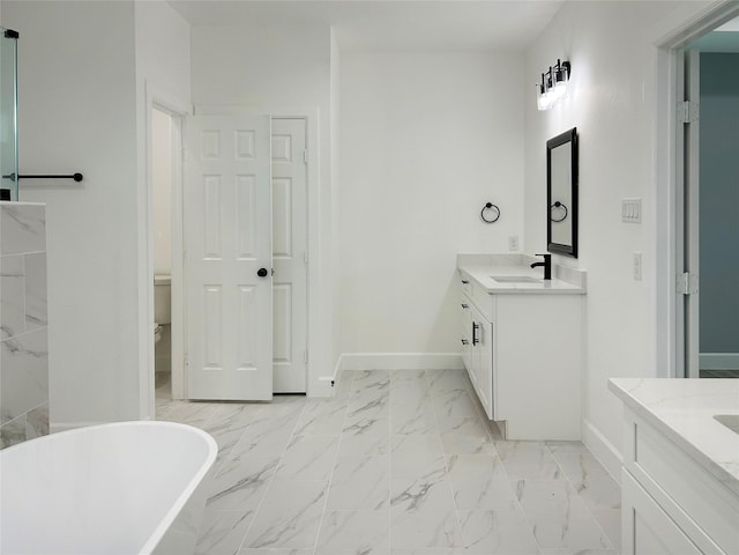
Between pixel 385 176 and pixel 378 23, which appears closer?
pixel 378 23

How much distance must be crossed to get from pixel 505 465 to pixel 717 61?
139 inches

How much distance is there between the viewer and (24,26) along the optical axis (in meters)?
3.43

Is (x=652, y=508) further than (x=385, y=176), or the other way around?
(x=385, y=176)

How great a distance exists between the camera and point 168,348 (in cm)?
538

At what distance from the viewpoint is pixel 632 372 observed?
2.86 metres

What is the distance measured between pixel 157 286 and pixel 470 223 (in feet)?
8.68

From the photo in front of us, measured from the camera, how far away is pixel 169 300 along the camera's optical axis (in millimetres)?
4965

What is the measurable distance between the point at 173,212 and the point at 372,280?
1775 mm

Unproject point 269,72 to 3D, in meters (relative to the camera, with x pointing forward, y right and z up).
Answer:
(4.41, -0.72, 1.48)

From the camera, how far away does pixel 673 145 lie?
8.45ft

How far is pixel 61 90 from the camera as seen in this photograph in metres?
3.45

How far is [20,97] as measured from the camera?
3.45 m

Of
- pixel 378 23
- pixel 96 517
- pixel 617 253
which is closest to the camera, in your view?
pixel 96 517

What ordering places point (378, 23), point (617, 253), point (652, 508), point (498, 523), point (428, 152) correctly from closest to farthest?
1. point (652, 508)
2. point (498, 523)
3. point (617, 253)
4. point (378, 23)
5. point (428, 152)

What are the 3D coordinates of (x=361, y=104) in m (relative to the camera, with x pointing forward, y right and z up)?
(5.18, -0.06, 1.47)

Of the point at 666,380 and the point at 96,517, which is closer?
the point at 666,380

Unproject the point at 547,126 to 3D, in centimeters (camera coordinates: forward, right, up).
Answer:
(439, 129, 109)

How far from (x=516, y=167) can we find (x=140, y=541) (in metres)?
4.17

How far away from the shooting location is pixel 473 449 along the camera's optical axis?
345cm

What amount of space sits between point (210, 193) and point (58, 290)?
126cm

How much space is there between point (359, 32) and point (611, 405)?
10.5ft

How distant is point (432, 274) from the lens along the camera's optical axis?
5.29 meters
